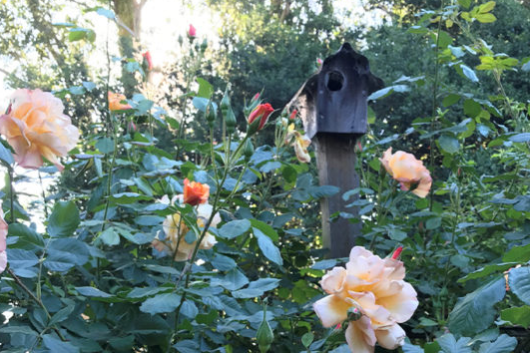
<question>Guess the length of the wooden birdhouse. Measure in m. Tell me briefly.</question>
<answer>0.24 m.</answer>
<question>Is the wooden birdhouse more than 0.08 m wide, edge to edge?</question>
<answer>yes</answer>
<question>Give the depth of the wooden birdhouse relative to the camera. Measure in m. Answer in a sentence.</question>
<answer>Its depth is about 2.62 m.</answer>
